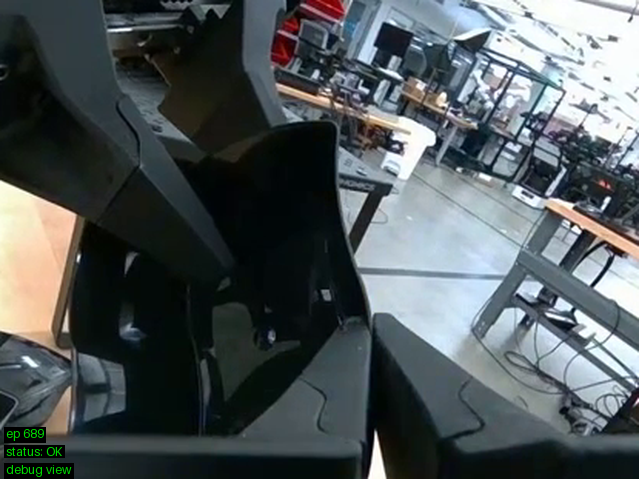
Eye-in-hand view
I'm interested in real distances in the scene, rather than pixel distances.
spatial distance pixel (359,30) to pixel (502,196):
225cm
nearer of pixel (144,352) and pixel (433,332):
pixel (144,352)
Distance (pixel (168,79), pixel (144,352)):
10cm
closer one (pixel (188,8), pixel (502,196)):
pixel (188,8)
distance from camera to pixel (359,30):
494cm
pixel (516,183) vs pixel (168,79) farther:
pixel (516,183)
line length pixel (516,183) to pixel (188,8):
546cm
